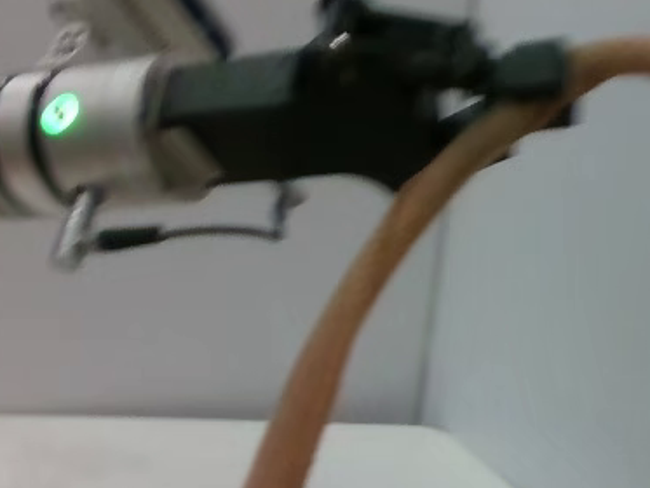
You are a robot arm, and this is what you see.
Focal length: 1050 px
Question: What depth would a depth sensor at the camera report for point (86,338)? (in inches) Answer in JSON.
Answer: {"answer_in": 34.2}

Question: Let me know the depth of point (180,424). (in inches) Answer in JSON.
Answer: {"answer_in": 34.7}

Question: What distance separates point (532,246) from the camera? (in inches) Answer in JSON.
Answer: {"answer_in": 31.8}

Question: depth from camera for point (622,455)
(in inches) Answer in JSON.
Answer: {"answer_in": 26.8}

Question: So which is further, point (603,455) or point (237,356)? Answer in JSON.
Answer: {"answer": "point (237,356)"}

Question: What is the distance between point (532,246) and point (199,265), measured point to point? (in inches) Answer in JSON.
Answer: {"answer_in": 10.9}

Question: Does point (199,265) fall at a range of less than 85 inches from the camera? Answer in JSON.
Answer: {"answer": true}

